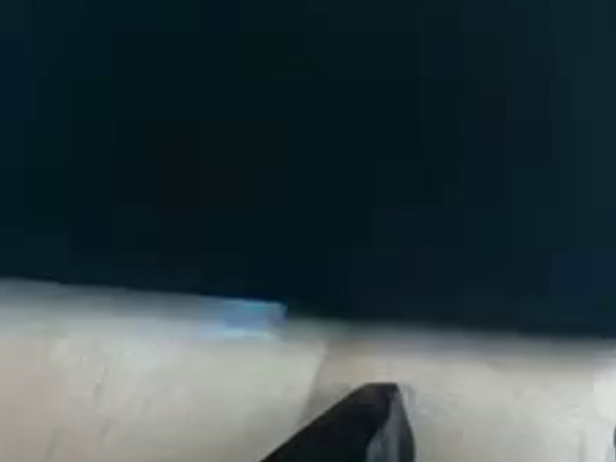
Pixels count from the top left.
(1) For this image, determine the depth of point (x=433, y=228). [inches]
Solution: Its depth is about 4.4 in.
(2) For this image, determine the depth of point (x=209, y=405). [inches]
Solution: Its depth is about 4.0 in.
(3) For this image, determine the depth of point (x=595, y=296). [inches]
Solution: Its depth is about 4.6 in.
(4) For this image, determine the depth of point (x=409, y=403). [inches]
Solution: Its depth is about 4.3 in.
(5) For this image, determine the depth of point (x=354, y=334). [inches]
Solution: Its depth is about 4.2 in.
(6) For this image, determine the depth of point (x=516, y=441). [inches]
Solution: Its depth is about 4.3 in.
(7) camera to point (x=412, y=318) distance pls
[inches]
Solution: I'd estimate 4.3 in.
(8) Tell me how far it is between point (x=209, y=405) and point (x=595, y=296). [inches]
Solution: approx 2.1 in
